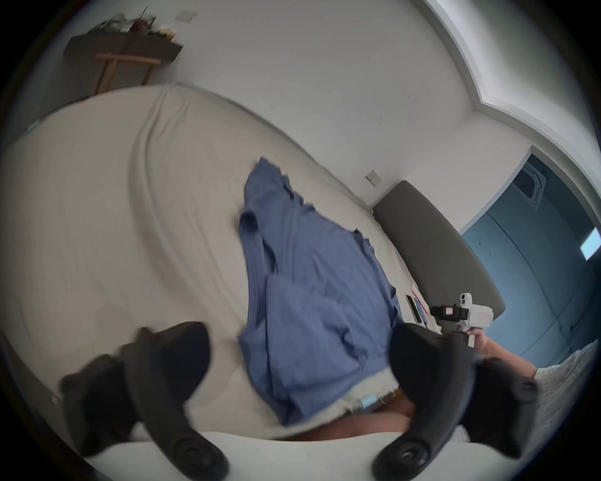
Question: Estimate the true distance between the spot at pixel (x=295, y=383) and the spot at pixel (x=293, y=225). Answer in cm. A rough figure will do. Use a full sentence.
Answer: The segment joining the spot at pixel (x=295, y=383) and the spot at pixel (x=293, y=225) has a length of 33 cm.

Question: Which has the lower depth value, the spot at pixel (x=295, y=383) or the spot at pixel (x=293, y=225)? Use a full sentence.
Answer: Comparing how far the spot at pixel (x=295, y=383) and the spot at pixel (x=293, y=225) are from the camera, the nearer is the spot at pixel (x=295, y=383).

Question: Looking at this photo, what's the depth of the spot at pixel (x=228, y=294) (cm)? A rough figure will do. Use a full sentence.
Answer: The camera sees the spot at pixel (x=228, y=294) at a depth of 22 cm.

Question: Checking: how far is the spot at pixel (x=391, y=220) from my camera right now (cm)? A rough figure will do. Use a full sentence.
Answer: From where the picture was taken, the spot at pixel (x=391, y=220) is about 153 cm away.

